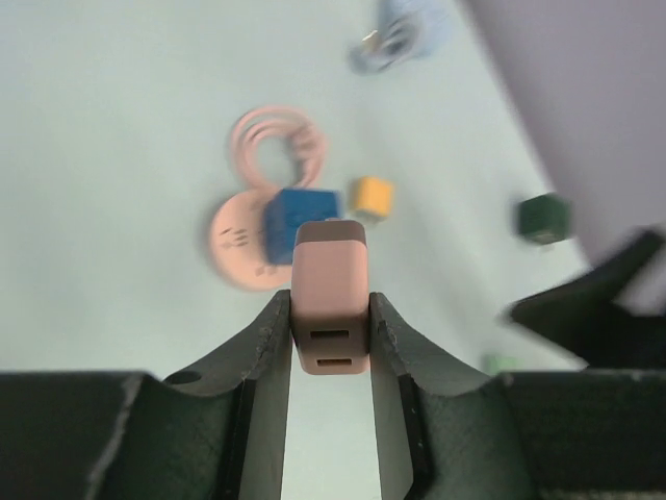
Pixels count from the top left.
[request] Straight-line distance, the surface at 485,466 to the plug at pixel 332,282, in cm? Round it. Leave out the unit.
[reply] 9
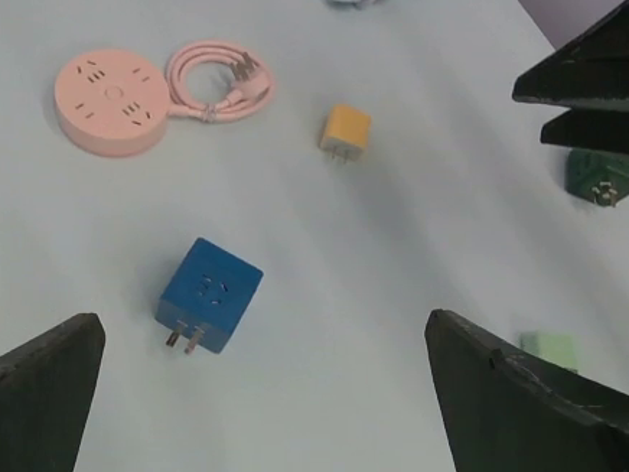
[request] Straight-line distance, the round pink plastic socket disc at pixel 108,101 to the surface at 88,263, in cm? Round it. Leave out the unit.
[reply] 15
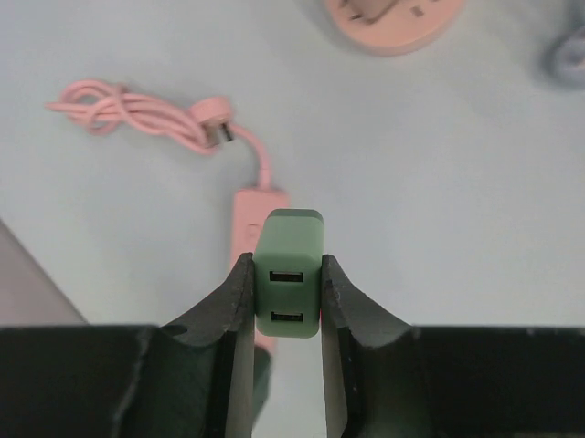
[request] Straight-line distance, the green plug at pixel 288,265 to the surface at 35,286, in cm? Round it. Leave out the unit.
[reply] 44
